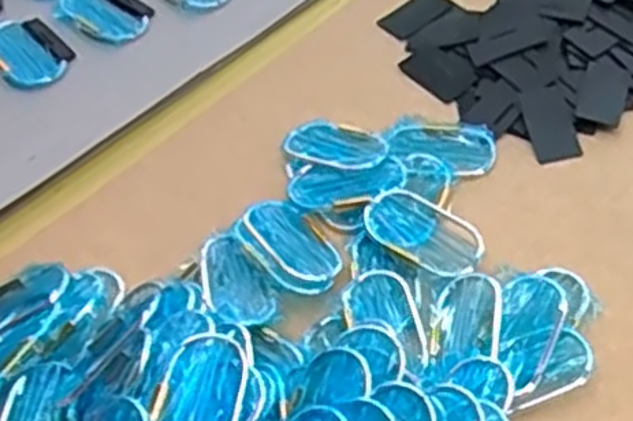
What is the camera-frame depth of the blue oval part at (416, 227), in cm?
41.2
